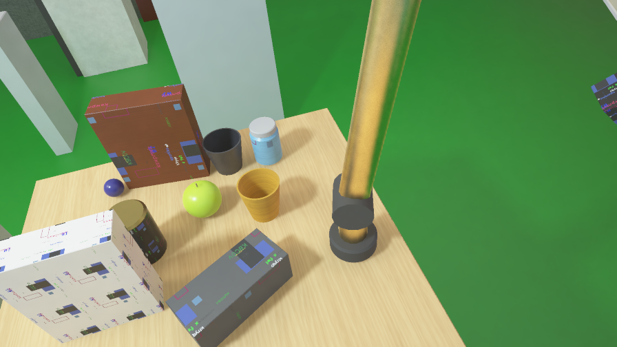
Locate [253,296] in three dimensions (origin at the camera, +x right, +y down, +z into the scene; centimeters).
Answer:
(-8.6, 19.0, 61.3)

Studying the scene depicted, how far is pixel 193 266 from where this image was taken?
71.1 cm

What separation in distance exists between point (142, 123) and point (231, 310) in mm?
396

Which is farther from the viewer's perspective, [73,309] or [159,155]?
[159,155]

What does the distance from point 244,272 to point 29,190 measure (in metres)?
2.101

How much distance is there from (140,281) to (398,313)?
39.4 cm

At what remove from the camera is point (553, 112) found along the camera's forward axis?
2237 mm

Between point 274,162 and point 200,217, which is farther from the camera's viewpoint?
point 274,162

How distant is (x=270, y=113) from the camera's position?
7.220 feet

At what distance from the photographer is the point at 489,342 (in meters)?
1.395

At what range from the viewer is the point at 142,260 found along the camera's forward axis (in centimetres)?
61.5

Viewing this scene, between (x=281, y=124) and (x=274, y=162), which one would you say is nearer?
(x=274, y=162)

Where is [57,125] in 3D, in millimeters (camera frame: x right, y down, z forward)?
(-1431, -273, 2257)

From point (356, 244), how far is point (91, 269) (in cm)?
40.0

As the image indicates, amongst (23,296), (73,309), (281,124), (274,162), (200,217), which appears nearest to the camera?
(23,296)

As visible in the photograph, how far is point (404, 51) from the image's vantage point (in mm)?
427

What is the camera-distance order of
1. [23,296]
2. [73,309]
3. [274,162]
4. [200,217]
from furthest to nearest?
[274,162], [200,217], [73,309], [23,296]

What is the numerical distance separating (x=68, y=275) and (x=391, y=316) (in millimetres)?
467

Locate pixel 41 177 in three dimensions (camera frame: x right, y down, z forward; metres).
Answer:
(-1.498, 0.025, 2.223)

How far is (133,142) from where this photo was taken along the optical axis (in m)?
0.779

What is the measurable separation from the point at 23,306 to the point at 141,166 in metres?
0.345

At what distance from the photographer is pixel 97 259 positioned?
0.529m

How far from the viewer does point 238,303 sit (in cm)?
59.2
